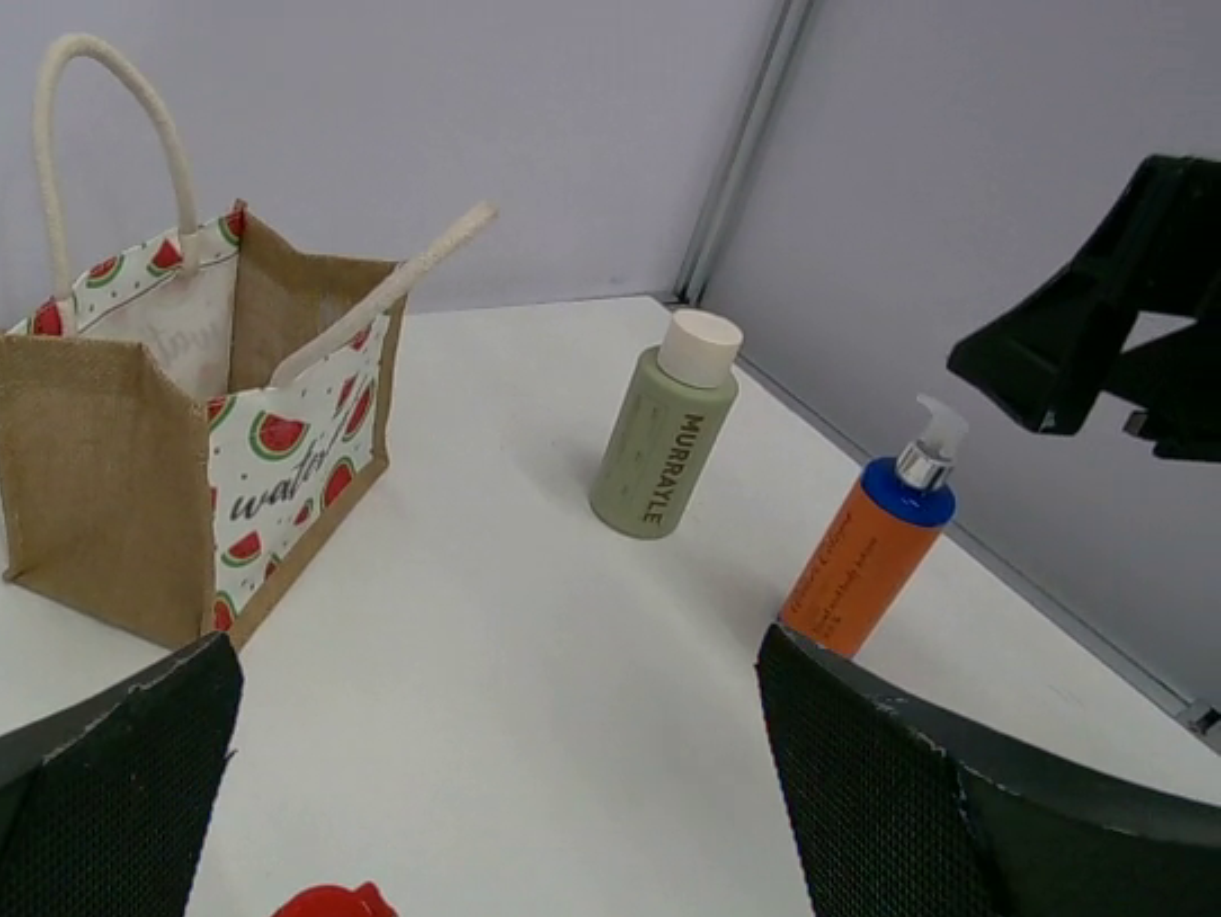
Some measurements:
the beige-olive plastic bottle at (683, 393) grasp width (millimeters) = 64
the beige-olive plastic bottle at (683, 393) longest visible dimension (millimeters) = 161
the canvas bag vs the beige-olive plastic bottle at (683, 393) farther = beige-olive plastic bottle
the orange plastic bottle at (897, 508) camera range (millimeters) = 491
